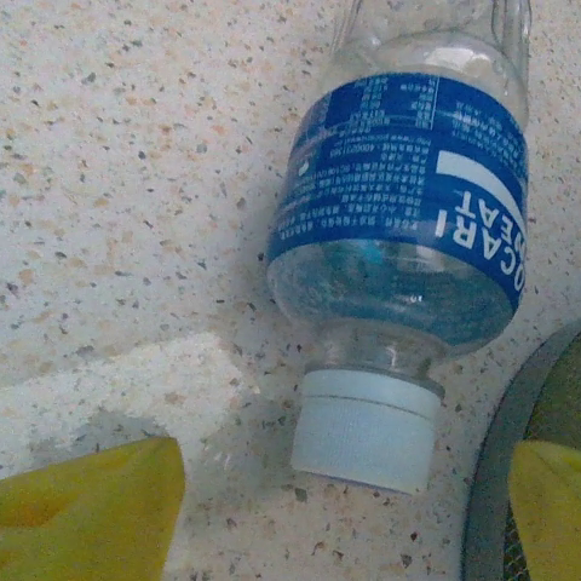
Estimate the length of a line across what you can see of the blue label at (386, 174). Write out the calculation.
Real span ≈ 5.6 cm
Edge pixels: (291, 155), (526, 203)
Span in pixels = sqrt((526 - 291)^2 + (203 - 155)^2) = 240 px
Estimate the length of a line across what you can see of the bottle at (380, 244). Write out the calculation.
Real span ≈ 5.6 cm
Edge pixels: (269, 242), (524, 248)
Span in pixels = sqrt((524 - 269)^2 + (248 - 242)^2) = 255 px
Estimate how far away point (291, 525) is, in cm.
12.2
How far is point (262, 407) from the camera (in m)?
0.128
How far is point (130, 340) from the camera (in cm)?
12.0
